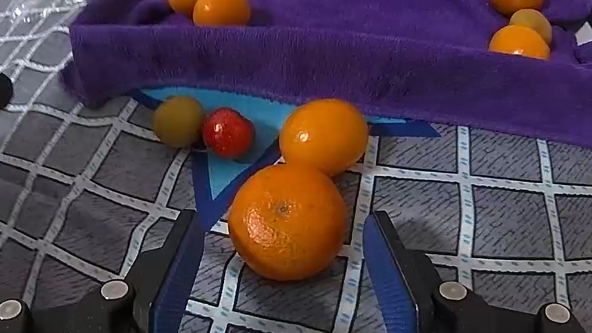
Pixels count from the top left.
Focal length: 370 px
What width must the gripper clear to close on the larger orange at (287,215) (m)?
0.039 m
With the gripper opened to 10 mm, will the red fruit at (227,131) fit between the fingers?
no
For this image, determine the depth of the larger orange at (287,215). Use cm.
11.4 cm
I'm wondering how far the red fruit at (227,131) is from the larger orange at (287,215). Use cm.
5.3 cm
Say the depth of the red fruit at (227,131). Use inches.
6.1 in
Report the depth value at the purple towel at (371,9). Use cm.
22.0 cm
